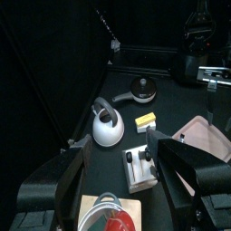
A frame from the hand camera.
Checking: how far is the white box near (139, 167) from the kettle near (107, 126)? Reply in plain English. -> The vector from the white box near (139, 167) to the kettle near (107, 126) has a length of 18.2 cm.
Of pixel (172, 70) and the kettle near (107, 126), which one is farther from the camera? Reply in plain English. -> Between pixel (172, 70) and the kettle near (107, 126), the one that lies farther from the camera is pixel (172, 70).
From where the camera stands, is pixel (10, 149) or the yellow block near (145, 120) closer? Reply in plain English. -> Looking at pixel (10, 149) and the yellow block near (145, 120), the camera sits closer to pixel (10, 149).
